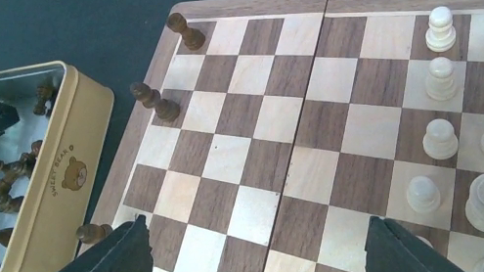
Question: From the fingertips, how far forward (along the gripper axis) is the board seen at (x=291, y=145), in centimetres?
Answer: 12.9

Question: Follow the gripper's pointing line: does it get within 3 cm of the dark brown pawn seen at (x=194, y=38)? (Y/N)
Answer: N

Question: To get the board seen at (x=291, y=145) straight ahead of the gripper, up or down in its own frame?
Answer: down

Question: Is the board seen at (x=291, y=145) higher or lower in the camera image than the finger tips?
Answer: higher

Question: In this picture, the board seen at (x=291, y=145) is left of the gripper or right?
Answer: right

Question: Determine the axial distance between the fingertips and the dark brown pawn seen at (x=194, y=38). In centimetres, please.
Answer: 21.7

